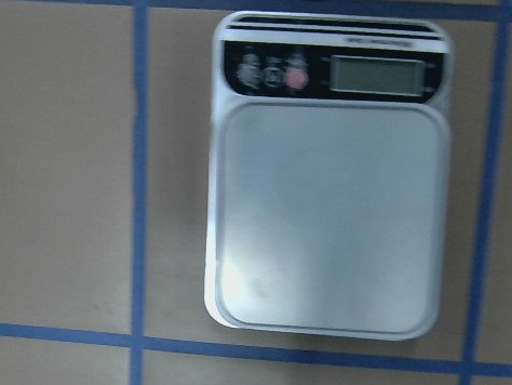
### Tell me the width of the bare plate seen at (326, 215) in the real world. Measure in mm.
It's about 153 mm across.

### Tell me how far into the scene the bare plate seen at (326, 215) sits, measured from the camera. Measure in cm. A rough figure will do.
33 cm, roughly.

